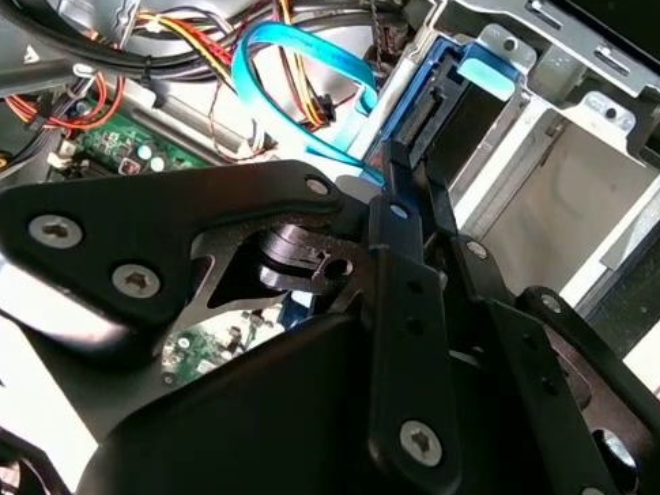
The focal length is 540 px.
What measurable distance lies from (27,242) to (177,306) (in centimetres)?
2.0

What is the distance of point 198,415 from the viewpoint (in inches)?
2.62

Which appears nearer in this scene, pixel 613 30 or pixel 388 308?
pixel 388 308

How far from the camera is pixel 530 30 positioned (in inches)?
5.73

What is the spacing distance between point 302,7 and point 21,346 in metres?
0.194

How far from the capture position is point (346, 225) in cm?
11.5

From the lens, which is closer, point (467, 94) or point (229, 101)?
point (467, 94)

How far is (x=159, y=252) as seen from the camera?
7.9 centimetres

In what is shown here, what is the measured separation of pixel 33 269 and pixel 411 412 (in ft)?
0.166

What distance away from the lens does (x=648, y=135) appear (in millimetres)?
141

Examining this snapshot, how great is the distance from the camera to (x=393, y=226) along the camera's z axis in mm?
114

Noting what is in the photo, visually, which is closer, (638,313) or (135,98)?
(638,313)

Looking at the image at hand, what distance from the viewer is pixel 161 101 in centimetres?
32.0

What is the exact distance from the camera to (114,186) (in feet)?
0.286

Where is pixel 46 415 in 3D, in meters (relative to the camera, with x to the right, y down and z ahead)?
(-0.037, 0.022, 0.074)

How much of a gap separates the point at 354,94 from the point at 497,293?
208 millimetres

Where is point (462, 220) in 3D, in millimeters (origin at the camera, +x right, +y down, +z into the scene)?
(43, -9, 172)

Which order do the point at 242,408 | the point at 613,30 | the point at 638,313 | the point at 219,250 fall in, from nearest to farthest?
the point at 242,408, the point at 219,250, the point at 613,30, the point at 638,313

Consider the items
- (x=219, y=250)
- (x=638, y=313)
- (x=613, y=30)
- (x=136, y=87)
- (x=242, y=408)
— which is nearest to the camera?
(x=242, y=408)

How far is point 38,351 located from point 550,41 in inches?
5.78

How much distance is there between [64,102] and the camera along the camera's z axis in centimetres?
30.2

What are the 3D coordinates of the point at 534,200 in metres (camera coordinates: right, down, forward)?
(0.109, -0.025, 0.280)
